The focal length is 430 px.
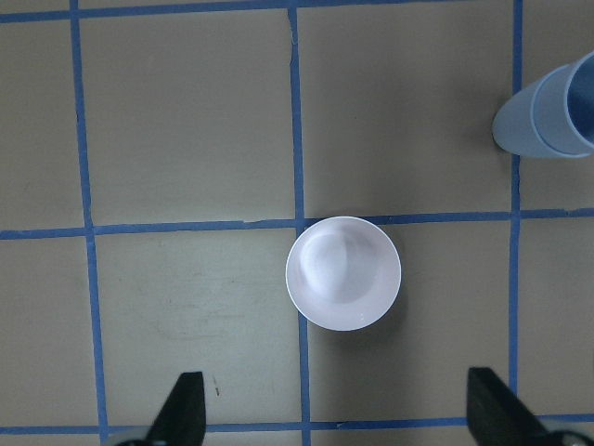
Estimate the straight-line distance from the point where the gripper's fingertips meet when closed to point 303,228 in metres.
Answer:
0.330

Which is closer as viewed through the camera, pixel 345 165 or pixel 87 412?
pixel 345 165

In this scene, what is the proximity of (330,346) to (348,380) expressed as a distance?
0.045m

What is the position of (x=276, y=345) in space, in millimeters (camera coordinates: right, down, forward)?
(-27, 139, 496)

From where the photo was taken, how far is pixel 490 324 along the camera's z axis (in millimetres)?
488

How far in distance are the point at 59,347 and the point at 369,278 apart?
369 mm

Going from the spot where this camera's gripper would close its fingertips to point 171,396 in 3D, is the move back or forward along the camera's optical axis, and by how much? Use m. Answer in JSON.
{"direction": "back", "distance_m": 0.033}

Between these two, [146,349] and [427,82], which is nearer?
[427,82]

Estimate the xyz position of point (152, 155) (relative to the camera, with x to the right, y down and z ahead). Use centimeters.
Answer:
(-16.4, -7.7, 48.2)

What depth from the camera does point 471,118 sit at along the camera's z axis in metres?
0.470

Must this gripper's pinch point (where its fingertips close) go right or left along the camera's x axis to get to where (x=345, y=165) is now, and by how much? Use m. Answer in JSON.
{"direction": "right", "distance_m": 0.039}

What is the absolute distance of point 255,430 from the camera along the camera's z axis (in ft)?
1.658

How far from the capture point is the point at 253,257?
0.488 metres

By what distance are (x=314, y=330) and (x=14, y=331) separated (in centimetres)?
35.1

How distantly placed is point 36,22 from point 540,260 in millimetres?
619

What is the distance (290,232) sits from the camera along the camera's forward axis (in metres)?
0.485

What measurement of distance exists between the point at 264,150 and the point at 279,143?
19 millimetres

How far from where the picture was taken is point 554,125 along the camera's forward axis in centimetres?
34.4

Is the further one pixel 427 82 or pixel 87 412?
pixel 87 412

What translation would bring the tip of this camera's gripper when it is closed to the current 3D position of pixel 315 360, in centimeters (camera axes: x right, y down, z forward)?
(0.6, 10.0, 33.6)

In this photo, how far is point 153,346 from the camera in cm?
50.0

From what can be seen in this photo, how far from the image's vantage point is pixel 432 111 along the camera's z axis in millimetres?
470

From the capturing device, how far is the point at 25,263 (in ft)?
1.625

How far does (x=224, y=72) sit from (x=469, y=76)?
267 millimetres

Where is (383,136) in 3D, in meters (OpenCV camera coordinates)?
(0.093, -0.097, 0.474)
